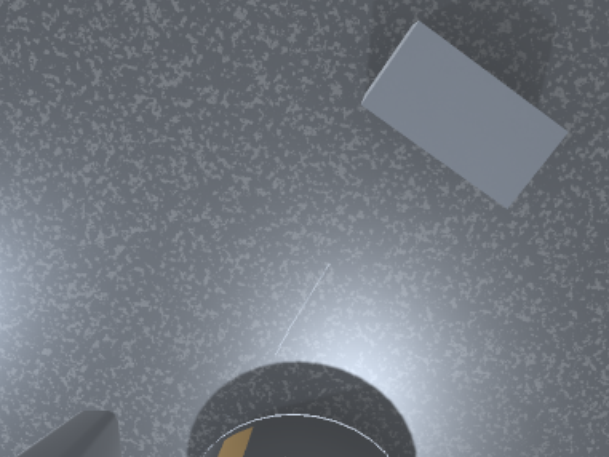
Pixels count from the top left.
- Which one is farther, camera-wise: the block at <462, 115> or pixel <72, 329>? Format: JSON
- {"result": "pixel <72, 329>"}
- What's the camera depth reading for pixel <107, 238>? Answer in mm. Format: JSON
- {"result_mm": 229}
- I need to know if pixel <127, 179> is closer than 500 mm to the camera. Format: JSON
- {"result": true}
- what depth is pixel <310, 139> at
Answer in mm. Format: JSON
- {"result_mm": 211}
